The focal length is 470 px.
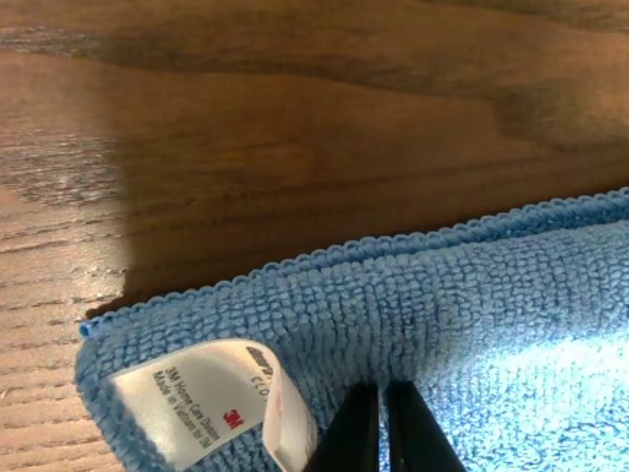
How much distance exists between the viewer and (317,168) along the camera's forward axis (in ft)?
0.272

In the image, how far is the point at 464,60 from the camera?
0.257 feet

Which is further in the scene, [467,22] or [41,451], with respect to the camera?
[41,451]

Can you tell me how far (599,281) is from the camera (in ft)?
0.269

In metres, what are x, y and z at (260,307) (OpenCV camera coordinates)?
(-0.009, 0.012, 0.082)

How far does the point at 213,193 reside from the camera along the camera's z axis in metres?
0.083

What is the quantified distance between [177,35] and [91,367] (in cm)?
5.6

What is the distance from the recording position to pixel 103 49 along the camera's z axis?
0.075 metres

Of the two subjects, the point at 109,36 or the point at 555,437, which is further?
the point at 555,437

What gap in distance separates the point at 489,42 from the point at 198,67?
0.159ft

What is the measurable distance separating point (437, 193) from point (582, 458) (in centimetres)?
7.1

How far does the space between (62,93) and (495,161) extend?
0.073 meters

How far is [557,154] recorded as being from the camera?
0.278 ft

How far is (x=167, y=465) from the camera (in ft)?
0.296

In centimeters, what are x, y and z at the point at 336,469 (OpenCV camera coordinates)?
(0.3, 3.0, 6.1)

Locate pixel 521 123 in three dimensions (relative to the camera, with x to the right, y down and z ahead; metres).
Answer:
(0.038, -0.021, 0.082)

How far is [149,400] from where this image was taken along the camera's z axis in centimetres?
8.6

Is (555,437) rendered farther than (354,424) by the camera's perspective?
Yes

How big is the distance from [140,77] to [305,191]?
1.23 inches

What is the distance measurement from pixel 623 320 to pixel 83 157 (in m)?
0.101

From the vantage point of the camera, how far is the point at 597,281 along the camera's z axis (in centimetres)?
8.2
